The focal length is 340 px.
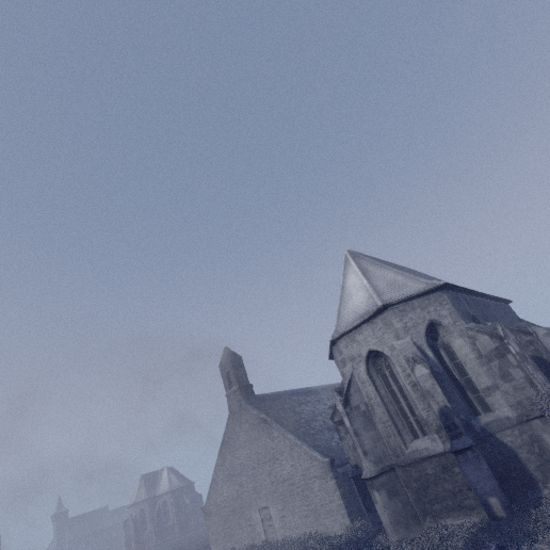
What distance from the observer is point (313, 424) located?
2317cm

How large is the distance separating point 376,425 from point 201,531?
56568 mm

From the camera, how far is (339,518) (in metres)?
17.2

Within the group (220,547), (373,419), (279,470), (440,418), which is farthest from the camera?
(220,547)

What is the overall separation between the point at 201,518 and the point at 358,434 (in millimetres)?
69815

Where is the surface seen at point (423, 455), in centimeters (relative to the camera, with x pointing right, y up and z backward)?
(518, -639, -1202)

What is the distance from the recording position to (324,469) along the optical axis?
18.2 m

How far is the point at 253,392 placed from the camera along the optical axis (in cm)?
2532

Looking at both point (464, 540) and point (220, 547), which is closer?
point (464, 540)

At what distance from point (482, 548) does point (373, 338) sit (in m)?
7.06

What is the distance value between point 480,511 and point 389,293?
25.7ft

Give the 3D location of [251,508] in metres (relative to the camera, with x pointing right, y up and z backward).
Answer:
(-1.63, -15.67, -22.25)

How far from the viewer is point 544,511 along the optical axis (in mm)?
9343

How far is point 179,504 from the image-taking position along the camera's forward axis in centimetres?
6306

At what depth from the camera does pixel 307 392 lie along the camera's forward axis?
2950cm

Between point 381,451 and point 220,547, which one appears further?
point 220,547

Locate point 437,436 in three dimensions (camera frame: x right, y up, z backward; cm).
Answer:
(562, -567, -1197)

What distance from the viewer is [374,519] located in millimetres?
14312

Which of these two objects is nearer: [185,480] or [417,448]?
[417,448]

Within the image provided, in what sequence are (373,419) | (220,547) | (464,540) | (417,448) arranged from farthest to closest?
(220,547)
(373,419)
(417,448)
(464,540)

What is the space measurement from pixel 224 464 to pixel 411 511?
1638 centimetres

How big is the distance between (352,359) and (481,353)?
4.71m

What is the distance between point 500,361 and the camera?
12.4m
